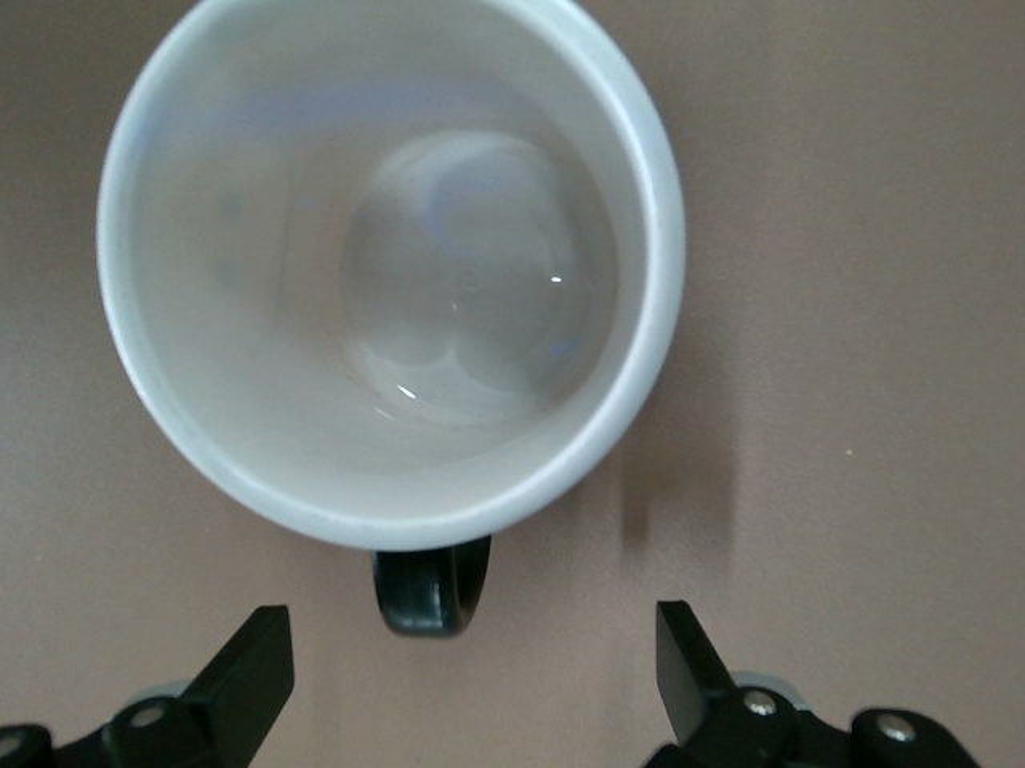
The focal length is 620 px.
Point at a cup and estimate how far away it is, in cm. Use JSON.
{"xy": [389, 220], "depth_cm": 18.3}
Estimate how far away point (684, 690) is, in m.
0.122
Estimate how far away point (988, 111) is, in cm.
16.5
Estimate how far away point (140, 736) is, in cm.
9.8
